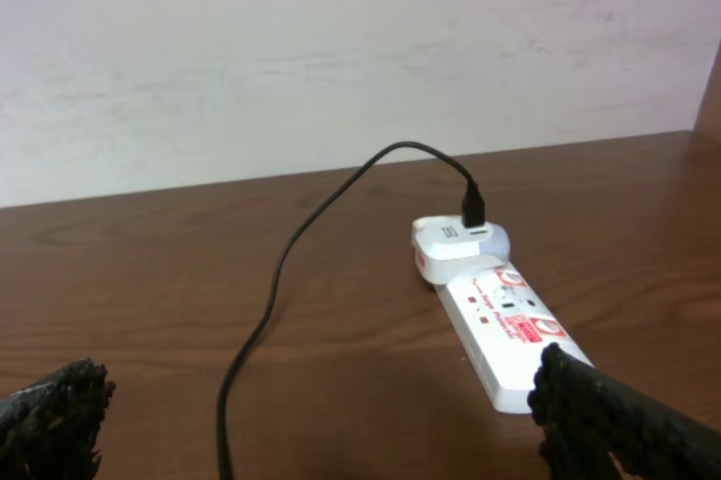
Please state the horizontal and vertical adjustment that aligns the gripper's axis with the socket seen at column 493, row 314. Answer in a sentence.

To line the gripper up with the socket seen at column 493, row 314 in its own frame, it should move 13.0 cm right and 10.5 cm down.

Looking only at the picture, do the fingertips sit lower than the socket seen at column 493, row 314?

Yes.

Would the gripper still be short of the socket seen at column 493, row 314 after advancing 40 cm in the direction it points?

no

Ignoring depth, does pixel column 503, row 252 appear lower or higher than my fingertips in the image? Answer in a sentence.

Pixel column 503, row 252 is higher in the image.

